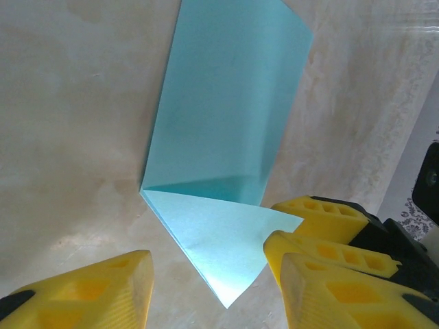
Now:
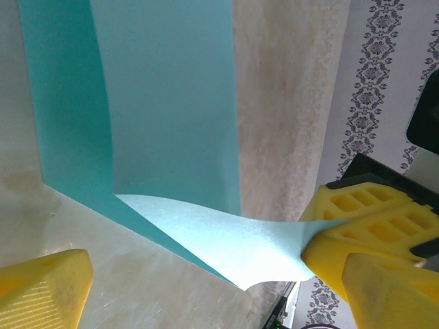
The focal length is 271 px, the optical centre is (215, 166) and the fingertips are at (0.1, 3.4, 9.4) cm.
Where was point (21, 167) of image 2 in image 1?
[128, 175]
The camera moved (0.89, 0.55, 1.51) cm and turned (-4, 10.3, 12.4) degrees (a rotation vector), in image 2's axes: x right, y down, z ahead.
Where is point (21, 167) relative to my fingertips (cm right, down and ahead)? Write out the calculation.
Match in image 1: (128, 175)
Lens distortion: small
Without the rotation = (128, 175) rotated by (4, -10.3, -12.4) degrees = (73, 182)
Parallax in x = 73 - 21 = 52 px
Pixels from centre = 73 - 215 = -142 px
Depth = (focal length * move right - pixels from centre * move ahead) / parallax = (271 * 0.89 - (-142) * 1.51) / 52 = (241.19 - (-214.42)) / 52 = 455.61 / 52 = 8.8 cm
Right of the camera = (x - centre x) * depth / focal length = (21 - 215) * 8.8 / 271 = -6.3 cm
Down from the camera = (y - centre y) * depth / focal length = (167 - 166) * 8.8 / 271 = 0.0 cm
Offset = (right, down, depth) - fingertips = (-6.3, 0.0, 8.8) - (0.1, 3.4, 9.4) = (-6.4, -3.4, -0.6) cm
Would the fingertips close on that exact spot? no
